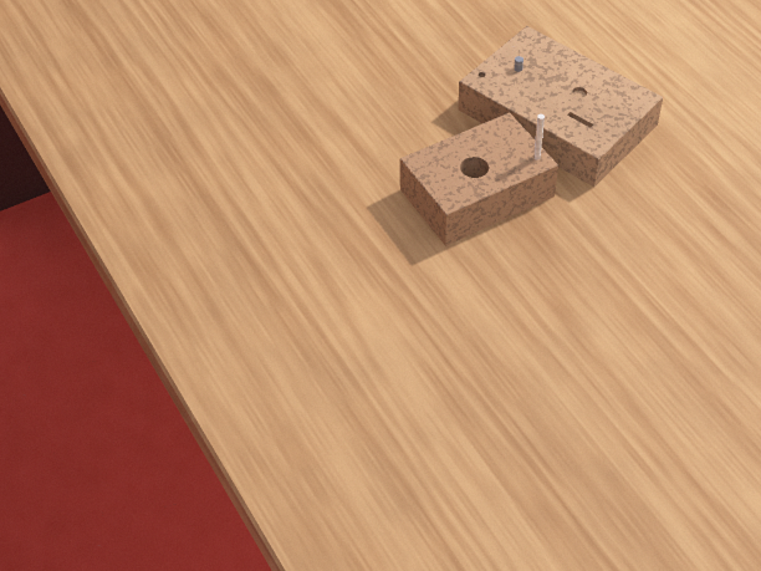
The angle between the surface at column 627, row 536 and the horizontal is 0 degrees.
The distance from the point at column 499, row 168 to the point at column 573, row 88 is 99 millimeters.
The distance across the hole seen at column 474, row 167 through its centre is 19 millimeters.
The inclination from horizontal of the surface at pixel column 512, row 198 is 90 degrees.
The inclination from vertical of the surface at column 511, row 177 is 88 degrees.
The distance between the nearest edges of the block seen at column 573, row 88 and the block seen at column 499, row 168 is 5 millimeters.
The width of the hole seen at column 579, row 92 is 11 millimeters.
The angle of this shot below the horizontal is 51 degrees.
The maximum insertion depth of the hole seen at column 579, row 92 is 3 millimeters.
